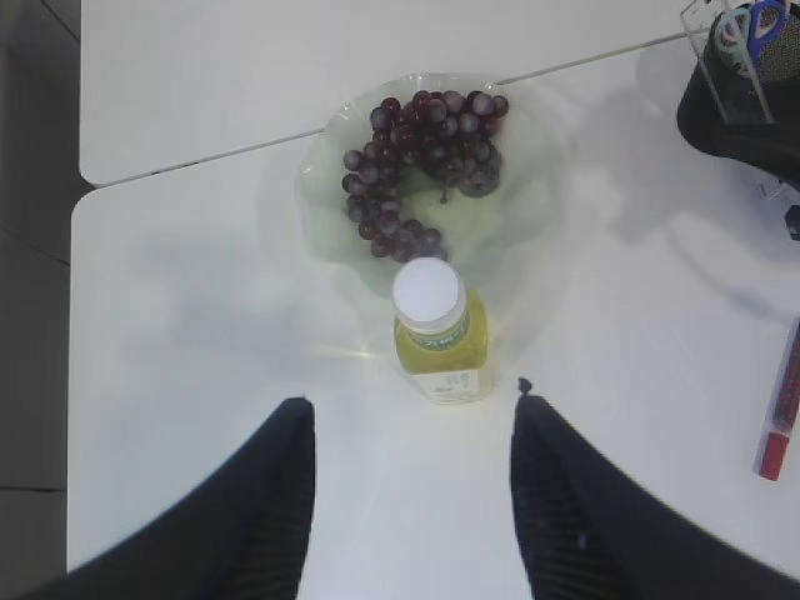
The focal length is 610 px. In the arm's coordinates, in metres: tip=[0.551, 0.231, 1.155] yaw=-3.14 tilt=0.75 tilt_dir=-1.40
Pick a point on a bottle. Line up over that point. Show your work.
Bottle: pixel (440, 324)
Going straight down, the gripper lands at: (480, 503)
Error right in the picture ≈ -0.013 m
Error up in the picture ≈ 0.086 m
Picture right, in the arm's axes = (cos(yaw), sin(yaw)) = (cos(-3.14), sin(-3.14)) = (-1.000, -0.002)
Picture up, in the arm's axes = (-sin(yaw), cos(yaw)) = (0.002, -1.000)
Move = error right · picture right + error up · picture up = -0.013 · (-1.000, -0.002) + 0.086 · (0.002, -1.000) = (0.013, -0.086) m
New position = tip + move = (0.551, 0.231) + (0.013, -0.086) = (0.564, 0.145) m
Length of the move = √(0.013² + (-0.086)²) = 0.087 m
Lined up already (within 0.02 m)? 0.087 ≥ 0.02, so no
